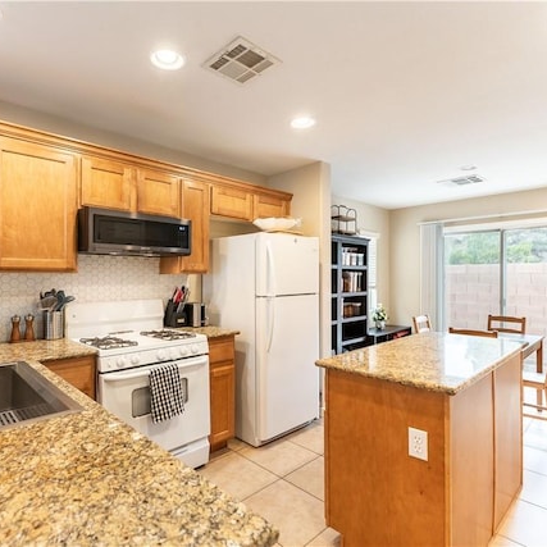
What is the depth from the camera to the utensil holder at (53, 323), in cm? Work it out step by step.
Edges: (53, 310), (53, 340)
Actual size across the line of sight ≈ 20.2 cm
Size in the image = 340 - 310 = 30 px
Focal length ≈ 360 px
Distance from the camera = focal length × actual size / size in the image = 360 × 20.2 / 30 = 242.4 cm
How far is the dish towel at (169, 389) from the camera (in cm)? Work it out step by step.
Edges: (165, 365), (168, 420)
Actual size across the line of sight ≈ 35.4 cm
Size in the image = √((168 - 165)² + (420 - 365)²) = 55 px
Distance from the camera = focal length × actual size / size in the image = 360 × 35.4 / 55 = 231.7 cm
